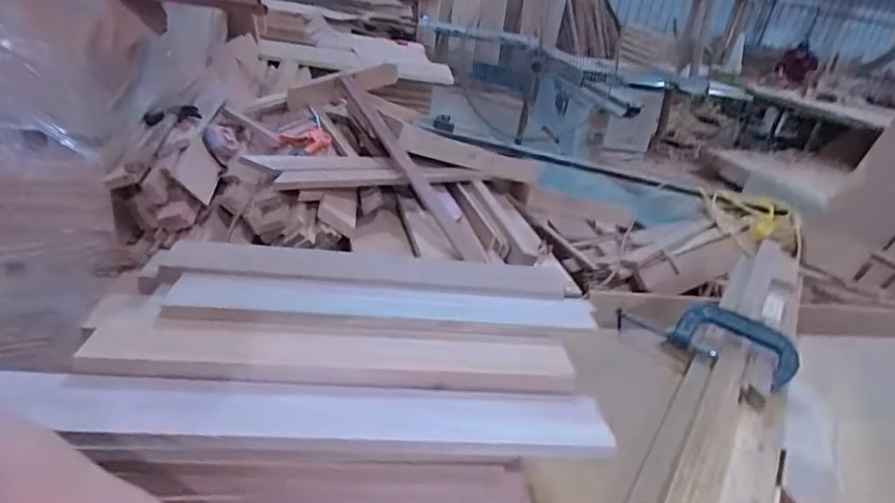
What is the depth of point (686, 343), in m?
0.80
